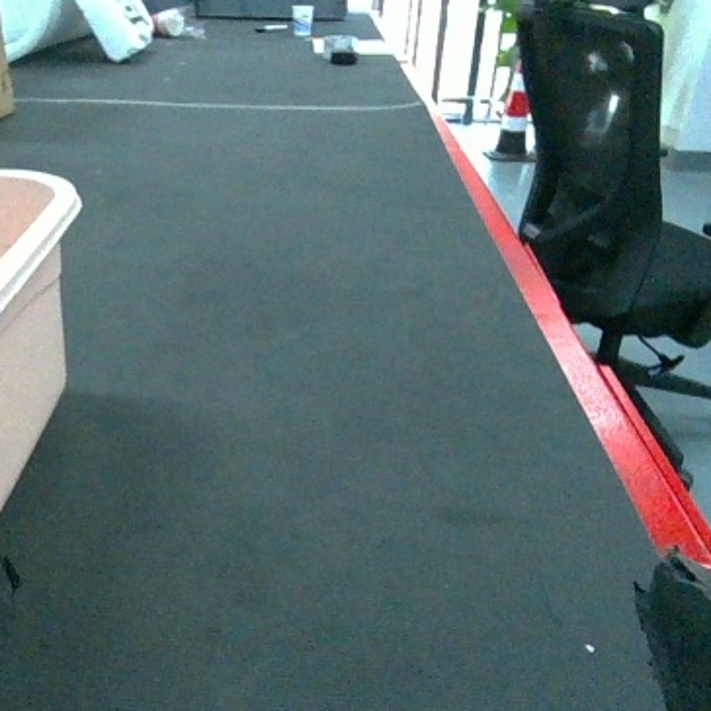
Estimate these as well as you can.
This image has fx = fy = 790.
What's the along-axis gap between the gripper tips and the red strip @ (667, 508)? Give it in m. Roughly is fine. Roughly 0.29 metres
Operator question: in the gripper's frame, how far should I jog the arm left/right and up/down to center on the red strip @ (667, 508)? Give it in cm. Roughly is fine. 23 centimetres to the right / 21 centimetres down
